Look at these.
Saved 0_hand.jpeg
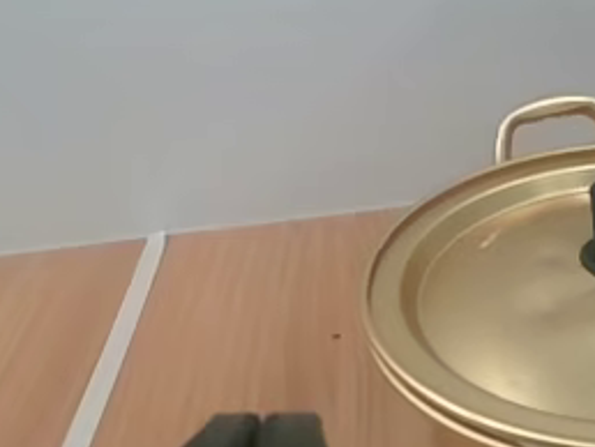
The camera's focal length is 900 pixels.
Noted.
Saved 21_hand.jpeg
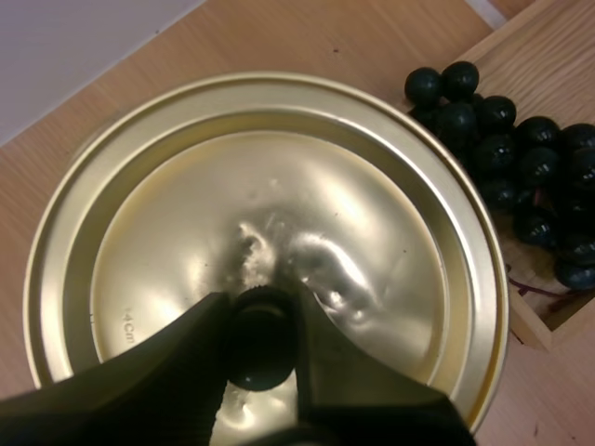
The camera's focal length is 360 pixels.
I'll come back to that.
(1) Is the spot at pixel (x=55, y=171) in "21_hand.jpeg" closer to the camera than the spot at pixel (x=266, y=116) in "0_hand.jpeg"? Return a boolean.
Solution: true
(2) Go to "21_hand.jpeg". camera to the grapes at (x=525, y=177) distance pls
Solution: approximately 182 millimetres
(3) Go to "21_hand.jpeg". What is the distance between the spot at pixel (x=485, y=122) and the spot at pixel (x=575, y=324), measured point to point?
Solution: approximately 121 millimetres
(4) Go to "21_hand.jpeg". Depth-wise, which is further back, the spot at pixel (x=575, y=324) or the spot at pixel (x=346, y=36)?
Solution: the spot at pixel (x=346, y=36)
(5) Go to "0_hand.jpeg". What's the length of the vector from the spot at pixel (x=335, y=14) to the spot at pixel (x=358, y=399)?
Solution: approximately 200 millimetres
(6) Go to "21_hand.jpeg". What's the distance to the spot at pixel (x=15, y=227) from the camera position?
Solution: approximately 235 millimetres
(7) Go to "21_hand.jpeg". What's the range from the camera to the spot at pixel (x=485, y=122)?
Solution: approximately 193 millimetres
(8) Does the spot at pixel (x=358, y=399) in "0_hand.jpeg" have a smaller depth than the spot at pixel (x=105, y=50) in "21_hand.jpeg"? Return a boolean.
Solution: false
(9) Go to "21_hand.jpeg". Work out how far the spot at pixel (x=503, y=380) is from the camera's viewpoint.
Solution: approximately 215 millimetres
